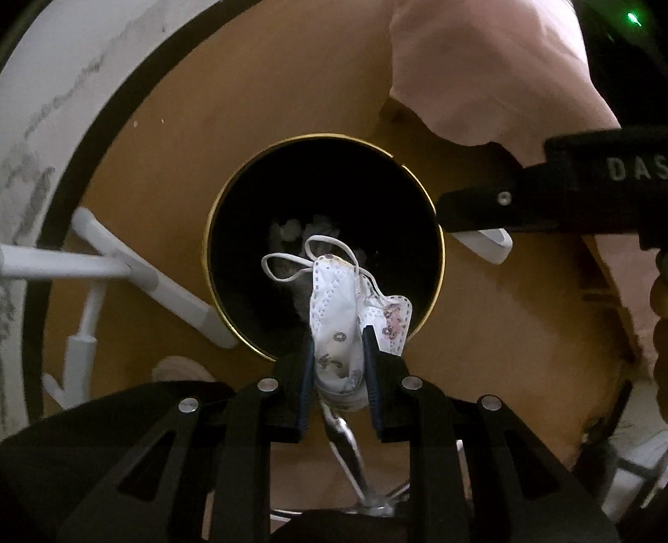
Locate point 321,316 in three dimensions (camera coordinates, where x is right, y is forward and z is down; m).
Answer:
(-0.006, 0.127, 0.022)

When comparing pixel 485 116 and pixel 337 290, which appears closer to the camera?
pixel 337 290

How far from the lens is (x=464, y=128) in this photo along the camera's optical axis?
0.35 meters

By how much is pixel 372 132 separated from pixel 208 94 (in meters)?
0.48

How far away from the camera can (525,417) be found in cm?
64.8

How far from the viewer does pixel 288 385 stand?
84 millimetres

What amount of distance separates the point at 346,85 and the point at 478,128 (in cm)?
43.4

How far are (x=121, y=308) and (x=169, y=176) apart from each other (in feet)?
1.21

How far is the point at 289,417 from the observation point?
0.07 metres

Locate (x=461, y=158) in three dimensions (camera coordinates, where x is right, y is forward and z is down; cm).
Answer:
(35.4, 61.6, -31.5)

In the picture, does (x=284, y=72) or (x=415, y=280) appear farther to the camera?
(x=284, y=72)

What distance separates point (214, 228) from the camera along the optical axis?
12.49 inches

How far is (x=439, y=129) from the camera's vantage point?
38.6cm

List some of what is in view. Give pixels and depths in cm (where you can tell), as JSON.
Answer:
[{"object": "crumpled white patterned face mask", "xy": [340, 309], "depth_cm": 12.9}, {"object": "brown wooden floor", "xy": [267, 80], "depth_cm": 56.8}, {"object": "pink cloth", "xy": [484, 67]}]

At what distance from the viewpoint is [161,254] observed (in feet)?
1.75

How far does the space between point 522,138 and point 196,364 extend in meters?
0.81

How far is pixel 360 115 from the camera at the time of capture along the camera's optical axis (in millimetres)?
599

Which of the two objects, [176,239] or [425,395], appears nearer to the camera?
[425,395]
